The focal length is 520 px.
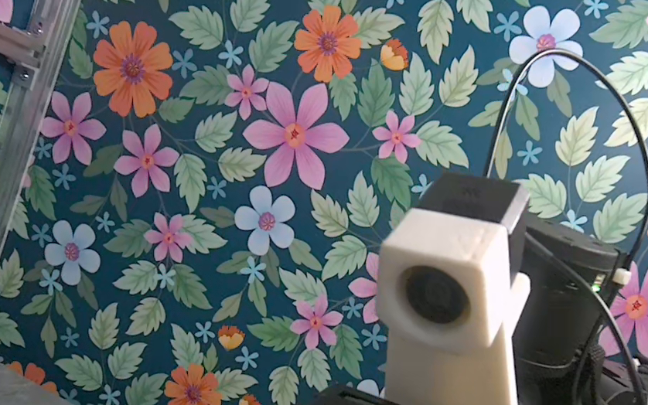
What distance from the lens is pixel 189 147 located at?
2.550ft

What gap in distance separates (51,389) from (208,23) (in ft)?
1.839

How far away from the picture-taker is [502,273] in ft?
0.461

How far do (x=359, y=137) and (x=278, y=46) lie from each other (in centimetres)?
15.6

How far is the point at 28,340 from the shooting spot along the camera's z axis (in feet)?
2.692

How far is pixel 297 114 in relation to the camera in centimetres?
74.4

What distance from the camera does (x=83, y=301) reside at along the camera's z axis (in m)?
0.804

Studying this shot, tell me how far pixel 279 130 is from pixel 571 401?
0.564 metres

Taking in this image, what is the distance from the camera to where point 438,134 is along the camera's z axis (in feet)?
2.296

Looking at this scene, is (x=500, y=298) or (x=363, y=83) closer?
(x=500, y=298)

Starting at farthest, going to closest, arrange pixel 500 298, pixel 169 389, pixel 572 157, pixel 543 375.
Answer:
pixel 169 389
pixel 572 157
pixel 543 375
pixel 500 298

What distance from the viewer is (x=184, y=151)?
2.554 feet

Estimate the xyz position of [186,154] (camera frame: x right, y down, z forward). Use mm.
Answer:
(-190, -56, 778)

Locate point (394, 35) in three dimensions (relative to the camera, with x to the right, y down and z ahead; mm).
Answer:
(94, -194, 717)

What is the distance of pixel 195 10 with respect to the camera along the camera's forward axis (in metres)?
0.781

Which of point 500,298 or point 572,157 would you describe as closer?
point 500,298

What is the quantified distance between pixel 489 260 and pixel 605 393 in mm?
195

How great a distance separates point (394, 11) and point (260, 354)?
472 millimetres

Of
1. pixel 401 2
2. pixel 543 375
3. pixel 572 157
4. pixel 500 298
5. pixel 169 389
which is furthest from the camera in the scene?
pixel 169 389

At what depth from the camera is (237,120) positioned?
763mm

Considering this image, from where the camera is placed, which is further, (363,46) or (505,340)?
(363,46)

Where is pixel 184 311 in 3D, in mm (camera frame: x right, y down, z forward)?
(-205, 154, 772)

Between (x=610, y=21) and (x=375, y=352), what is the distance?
1.613ft
